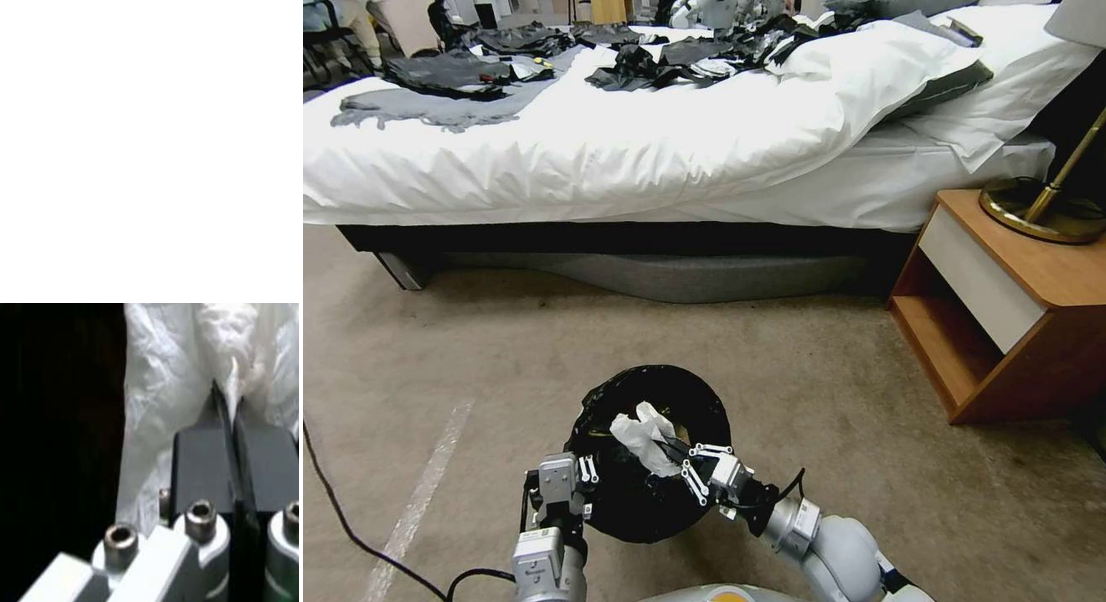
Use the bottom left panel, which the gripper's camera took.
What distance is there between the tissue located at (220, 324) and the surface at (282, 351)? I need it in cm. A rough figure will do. 2 centimeters.
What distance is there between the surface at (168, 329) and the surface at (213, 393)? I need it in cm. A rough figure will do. 2 centimeters.
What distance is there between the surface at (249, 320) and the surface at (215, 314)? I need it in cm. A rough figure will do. 1 centimeter.
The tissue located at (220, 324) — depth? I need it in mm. 119 millimeters.
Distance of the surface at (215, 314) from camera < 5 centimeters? No.
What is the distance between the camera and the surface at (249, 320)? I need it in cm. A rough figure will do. 12 centimeters.
